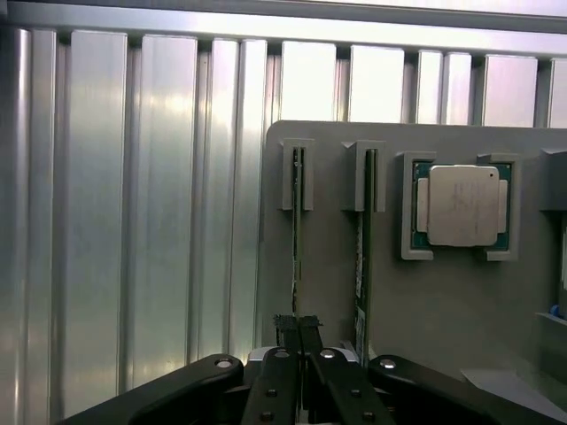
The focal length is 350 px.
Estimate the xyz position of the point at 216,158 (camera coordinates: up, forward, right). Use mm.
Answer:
(34, 201, -38)

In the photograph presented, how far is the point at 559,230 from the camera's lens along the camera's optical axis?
0.653 ft

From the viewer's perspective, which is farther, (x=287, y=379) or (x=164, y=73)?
(x=164, y=73)

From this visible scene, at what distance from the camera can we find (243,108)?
0.200 meters

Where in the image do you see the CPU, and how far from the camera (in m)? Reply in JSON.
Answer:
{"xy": [462, 205], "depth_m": 0.182}

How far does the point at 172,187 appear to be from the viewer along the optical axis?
0.659ft

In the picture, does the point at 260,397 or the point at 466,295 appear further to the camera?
the point at 466,295

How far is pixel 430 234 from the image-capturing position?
18.3cm

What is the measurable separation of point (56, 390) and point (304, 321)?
0.537 ft

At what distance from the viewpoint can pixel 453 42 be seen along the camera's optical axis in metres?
0.202

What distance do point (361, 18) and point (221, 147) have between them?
11.1cm

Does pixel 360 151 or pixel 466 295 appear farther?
pixel 466 295

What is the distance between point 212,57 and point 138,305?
0.151m

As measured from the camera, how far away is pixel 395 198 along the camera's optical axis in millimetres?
193

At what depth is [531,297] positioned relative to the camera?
0.200 meters

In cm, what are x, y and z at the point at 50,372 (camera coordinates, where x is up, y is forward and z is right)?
(-9.1, 20.1, -13.5)

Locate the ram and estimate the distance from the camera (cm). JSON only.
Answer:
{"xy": [297, 248], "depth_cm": 18.5}

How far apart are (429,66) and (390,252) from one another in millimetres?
111

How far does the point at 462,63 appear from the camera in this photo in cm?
20.2
